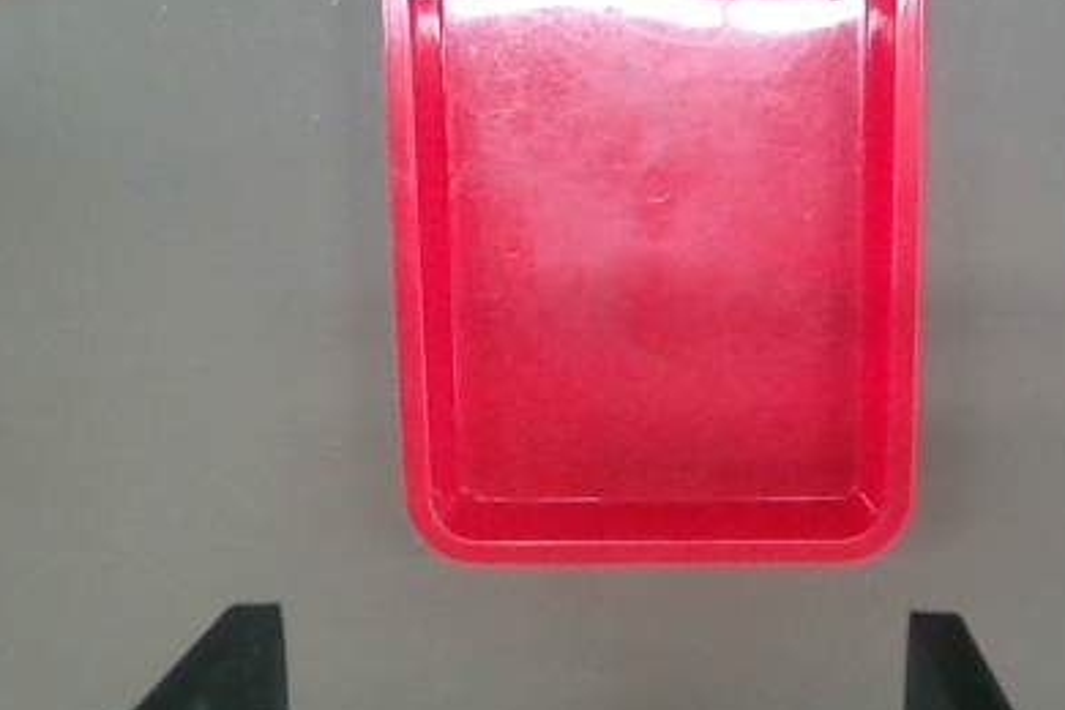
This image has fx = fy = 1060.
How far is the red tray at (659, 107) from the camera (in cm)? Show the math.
Real size ≈ 26.3 cm
Edges: (394, 234), (916, 234)
Size in pixels = 916 - 394 = 522 px
Depth = focal length * real size / size in pixels = 1060 * 26.3 / 522 = 53.4 cm
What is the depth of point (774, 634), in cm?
59.0
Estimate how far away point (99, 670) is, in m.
0.60
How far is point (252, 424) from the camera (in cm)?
57.7
